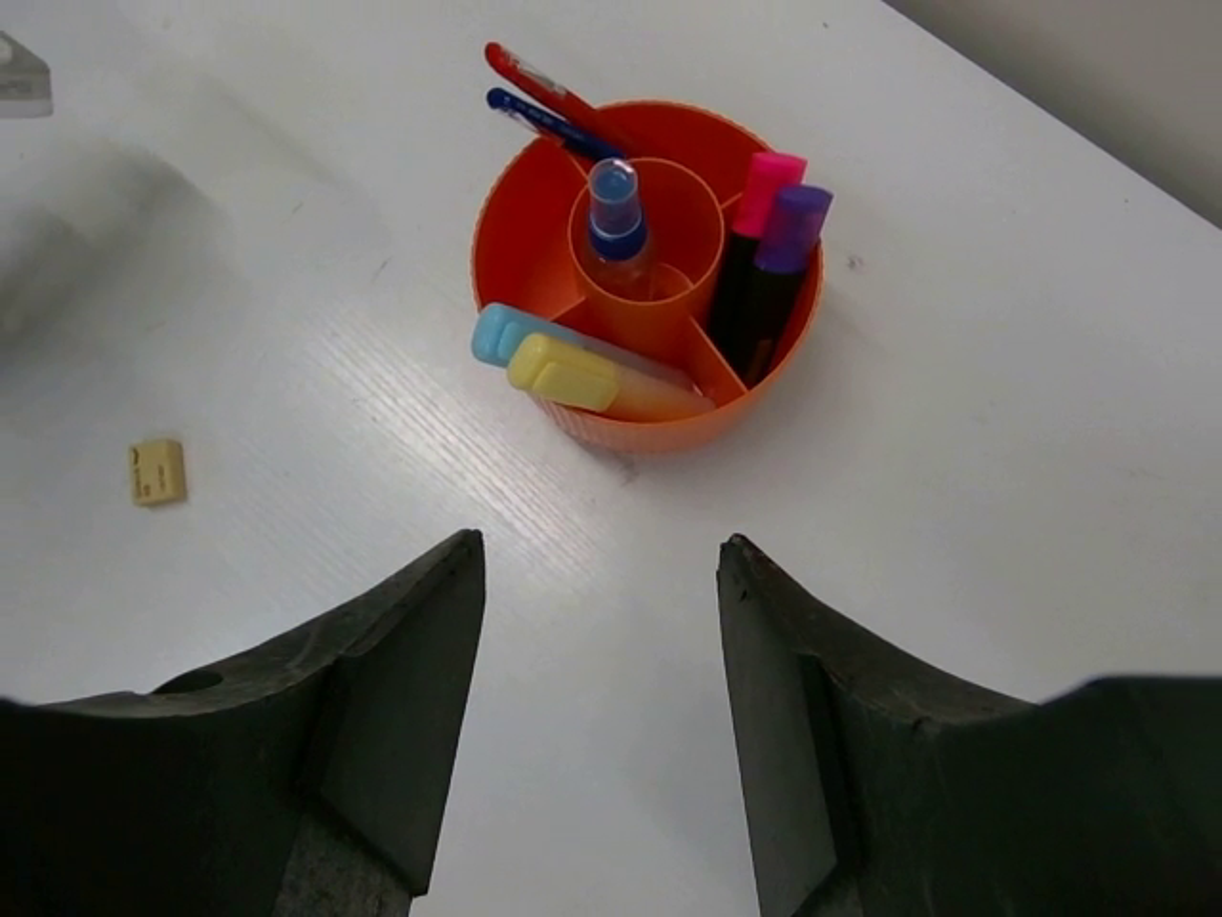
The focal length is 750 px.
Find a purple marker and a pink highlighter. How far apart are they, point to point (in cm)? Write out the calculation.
Purple marker: pixel (799, 209), depth ≈ 29.8 cm
Pink highlighter: pixel (774, 170), depth ≈ 30.4 cm
Difference in the image plane ≈ 2.0 cm
Depth difference = 30.4 − 29.8 = 0.6 cm
Straight-line distance = √(difference in the image plane² + depth difference²) = √(2.0² + 0.6²) = 2.1 cm
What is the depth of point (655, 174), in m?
0.301
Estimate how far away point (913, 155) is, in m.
0.424
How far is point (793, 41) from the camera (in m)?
0.439
